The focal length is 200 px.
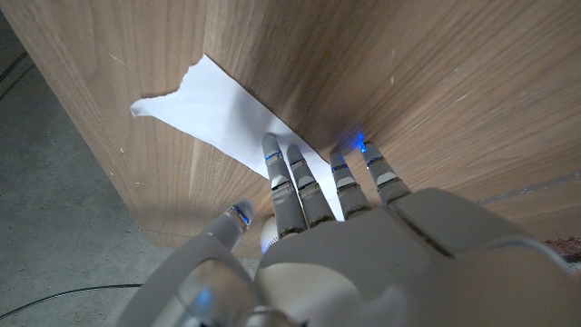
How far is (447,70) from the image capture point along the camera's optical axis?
0.103m

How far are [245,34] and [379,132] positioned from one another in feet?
0.325

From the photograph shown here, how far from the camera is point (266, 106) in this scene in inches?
5.10

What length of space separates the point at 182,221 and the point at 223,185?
0.136 metres

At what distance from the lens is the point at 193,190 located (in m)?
0.222

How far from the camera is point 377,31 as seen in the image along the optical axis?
0.304 ft

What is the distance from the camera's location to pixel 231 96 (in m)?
0.126

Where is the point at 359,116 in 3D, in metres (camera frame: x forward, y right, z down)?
(0.130, 0.047, -0.031)

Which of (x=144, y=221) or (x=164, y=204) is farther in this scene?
(x=144, y=221)

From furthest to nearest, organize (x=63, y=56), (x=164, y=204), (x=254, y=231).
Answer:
(x=254, y=231), (x=164, y=204), (x=63, y=56)

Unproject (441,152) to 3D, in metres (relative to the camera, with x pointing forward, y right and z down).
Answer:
(0.148, 0.114, -0.011)

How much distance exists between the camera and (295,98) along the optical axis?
0.404 ft

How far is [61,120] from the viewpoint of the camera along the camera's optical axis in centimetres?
80.8

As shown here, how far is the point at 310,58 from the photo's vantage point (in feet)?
0.343

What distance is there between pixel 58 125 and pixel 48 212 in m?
0.314

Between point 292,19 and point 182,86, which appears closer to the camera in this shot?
point 292,19

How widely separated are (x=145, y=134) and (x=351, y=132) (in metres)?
0.158

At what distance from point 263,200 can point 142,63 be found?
0.153 m

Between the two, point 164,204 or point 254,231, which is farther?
point 254,231

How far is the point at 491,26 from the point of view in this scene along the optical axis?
0.088 meters

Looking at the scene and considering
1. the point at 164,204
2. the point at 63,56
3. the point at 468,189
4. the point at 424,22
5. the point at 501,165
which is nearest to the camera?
the point at 424,22

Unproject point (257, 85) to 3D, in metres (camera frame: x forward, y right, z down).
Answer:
(0.119, -0.017, -0.045)

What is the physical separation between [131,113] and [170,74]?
2.04 inches
